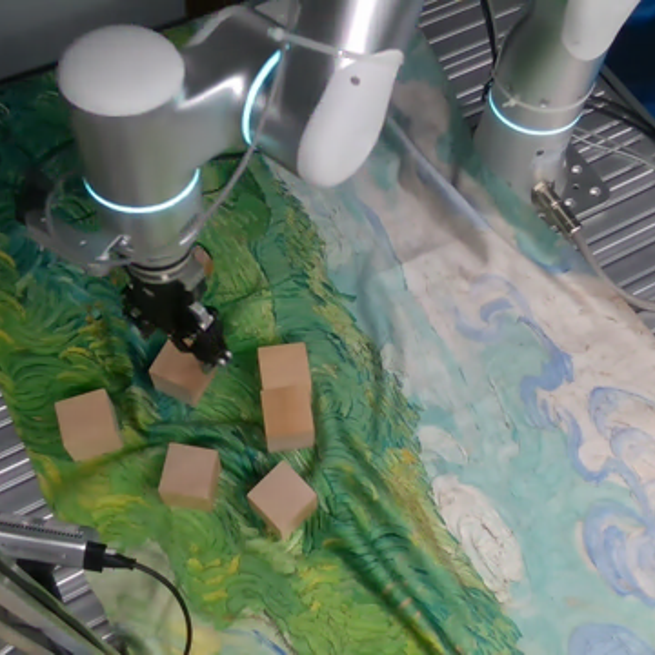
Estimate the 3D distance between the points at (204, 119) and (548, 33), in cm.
47.6
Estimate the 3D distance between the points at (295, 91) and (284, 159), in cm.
5.7
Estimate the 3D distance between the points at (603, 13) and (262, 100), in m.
0.446
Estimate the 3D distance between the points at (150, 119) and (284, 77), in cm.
11.3
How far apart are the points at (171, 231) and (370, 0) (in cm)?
26.8
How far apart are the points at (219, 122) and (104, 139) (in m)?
0.096
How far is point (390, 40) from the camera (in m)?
0.647
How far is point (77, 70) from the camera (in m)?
0.600
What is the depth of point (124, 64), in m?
0.598
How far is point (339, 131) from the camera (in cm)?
66.3
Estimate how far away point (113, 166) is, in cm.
67.5
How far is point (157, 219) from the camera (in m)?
0.741
